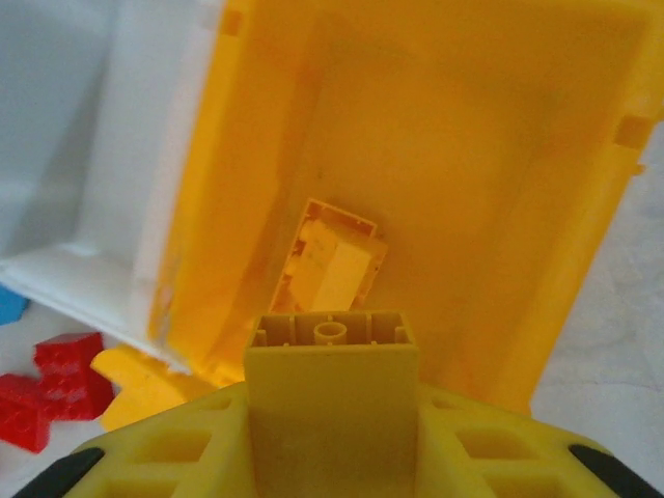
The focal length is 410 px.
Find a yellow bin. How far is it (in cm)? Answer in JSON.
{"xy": [478, 127], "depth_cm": 17.4}
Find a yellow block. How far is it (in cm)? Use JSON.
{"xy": [153, 388], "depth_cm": 20.4}
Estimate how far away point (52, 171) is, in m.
0.208
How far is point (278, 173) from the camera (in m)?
0.179
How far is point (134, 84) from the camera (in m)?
0.217
